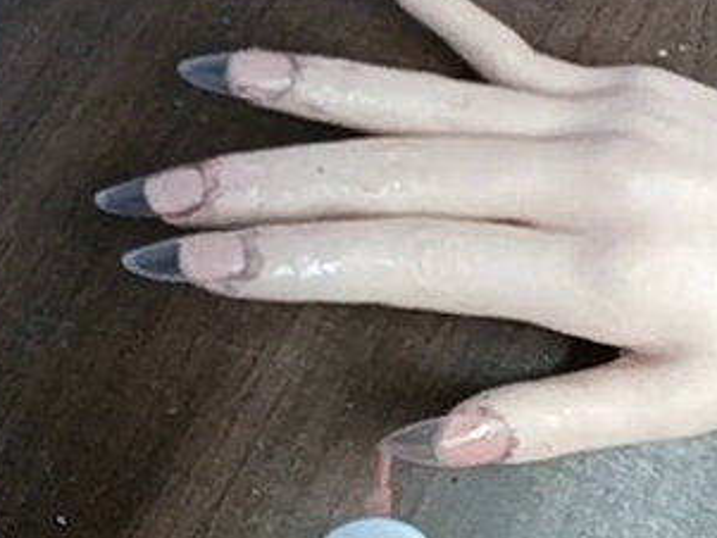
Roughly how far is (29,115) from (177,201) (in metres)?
0.053

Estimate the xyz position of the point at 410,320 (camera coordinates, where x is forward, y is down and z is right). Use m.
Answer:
(0.177, 0.011, 0.012)

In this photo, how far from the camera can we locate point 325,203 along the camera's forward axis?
0.493 ft

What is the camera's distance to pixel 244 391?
0.550ft

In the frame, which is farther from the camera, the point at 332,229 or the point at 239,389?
the point at 239,389

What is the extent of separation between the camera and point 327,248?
141 mm

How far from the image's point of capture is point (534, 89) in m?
0.177

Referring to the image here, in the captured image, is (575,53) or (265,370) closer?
(265,370)

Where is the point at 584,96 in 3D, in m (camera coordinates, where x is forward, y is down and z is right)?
(0.173, -0.038, 0.051)

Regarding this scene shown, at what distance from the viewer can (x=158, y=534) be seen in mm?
159

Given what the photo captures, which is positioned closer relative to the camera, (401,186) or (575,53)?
(401,186)

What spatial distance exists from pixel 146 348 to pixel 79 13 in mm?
81

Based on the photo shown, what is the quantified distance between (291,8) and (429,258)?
0.078 metres

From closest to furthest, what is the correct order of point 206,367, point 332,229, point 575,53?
point 332,229 < point 206,367 < point 575,53

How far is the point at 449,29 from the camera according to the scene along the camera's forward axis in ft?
0.589

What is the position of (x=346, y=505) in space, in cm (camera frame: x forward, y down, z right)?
(16.7, 5.1, -0.3)

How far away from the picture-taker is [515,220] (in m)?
0.160

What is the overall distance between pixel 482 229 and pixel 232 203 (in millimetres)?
48

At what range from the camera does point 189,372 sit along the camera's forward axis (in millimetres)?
166

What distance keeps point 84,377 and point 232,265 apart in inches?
2.03

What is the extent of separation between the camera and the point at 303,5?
187 mm

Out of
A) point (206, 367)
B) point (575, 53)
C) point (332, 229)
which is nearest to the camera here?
point (332, 229)

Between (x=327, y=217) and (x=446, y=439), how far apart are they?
0.155ft
